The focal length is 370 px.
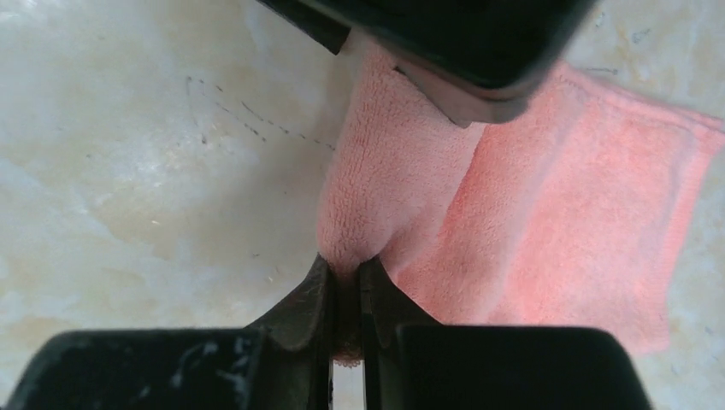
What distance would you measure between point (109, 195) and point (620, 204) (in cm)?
22.6

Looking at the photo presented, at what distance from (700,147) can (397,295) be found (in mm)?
194

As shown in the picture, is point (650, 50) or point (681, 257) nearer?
point (650, 50)

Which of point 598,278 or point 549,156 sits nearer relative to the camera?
point 549,156

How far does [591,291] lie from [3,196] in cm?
25.6

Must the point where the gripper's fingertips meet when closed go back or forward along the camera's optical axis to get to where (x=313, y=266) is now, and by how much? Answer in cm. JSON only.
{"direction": "back", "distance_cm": 2.6}

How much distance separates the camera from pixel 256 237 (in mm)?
147

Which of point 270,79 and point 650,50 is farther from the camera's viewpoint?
point 650,50

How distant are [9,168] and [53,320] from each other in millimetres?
56

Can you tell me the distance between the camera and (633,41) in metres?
0.172

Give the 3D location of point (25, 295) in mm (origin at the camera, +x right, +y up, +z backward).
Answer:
(-120, -32, -130)

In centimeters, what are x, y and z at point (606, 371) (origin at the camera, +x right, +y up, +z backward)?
(2.1, -1.4, -3.2)

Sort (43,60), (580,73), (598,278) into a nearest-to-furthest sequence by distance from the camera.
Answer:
(43,60), (580,73), (598,278)

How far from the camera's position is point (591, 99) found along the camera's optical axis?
16.6 centimetres

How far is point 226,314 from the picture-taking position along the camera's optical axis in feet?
0.496

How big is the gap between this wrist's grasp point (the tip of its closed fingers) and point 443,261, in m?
0.044

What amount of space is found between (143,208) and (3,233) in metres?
0.044

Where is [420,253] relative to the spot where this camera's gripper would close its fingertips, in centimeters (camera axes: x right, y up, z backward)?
(2.9, 0.1, -1.1)

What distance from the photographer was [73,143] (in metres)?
0.124

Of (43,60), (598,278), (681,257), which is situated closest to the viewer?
(43,60)

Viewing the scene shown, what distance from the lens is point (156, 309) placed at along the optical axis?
0.143 m

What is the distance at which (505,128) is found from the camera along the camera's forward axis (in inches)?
6.15

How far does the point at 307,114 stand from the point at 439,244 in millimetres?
79

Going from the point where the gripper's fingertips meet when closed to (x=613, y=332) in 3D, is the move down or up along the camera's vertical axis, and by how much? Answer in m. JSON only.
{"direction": "down", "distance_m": 0.049}

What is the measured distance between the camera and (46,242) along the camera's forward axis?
12.8 centimetres

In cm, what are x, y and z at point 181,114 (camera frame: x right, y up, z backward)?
(-6.4, 3.3, -13.0)

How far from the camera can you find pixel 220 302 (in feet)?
0.490
